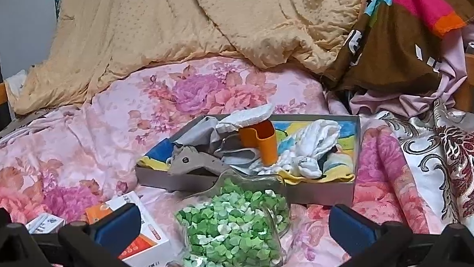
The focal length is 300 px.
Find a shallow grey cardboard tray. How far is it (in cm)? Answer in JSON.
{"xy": [324, 193], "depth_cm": 35.7}
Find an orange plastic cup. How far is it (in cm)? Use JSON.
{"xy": [265, 143], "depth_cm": 40.3}
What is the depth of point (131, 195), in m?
0.39
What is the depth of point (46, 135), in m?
0.54
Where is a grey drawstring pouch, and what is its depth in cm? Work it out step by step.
Position in the image: (191, 163)
Edges: (171, 160), (221, 161)
Apparent size = sqrt((221 - 171)**2 + (161 - 160)**2) = 50 px
Physical size ~ 7.1 cm
Depth = focal length * physical size / apparent size = 300 * 7.1 / 50 = 42.6 cm
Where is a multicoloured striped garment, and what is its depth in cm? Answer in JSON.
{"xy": [421, 5], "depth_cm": 45.1}
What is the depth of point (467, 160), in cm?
28.6
